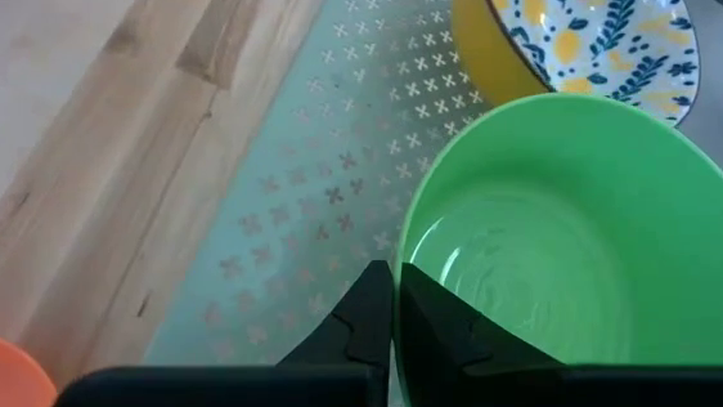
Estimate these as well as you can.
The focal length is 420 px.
Q1. Need the farther of point column 266, row 156 and point column 62, row 107 from the camera.
A1. Point column 62, row 107.

Q2. Identify whichever of point column 26, row 101 and point column 530, row 223 lies farther from the camera.
A2. Point column 26, row 101.

Q3. Pick the nearer of point column 640, row 4 and point column 308, row 274.
A3. Point column 308, row 274.

